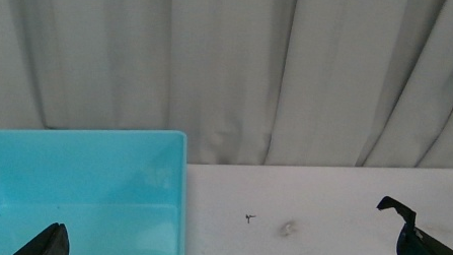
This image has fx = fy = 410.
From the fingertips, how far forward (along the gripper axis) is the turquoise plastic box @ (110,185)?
Roughly 31.4 cm.

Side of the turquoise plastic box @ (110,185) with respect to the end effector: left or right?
Left.

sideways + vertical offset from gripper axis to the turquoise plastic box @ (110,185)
Left: 10.0 cm, down: 21.7 cm.

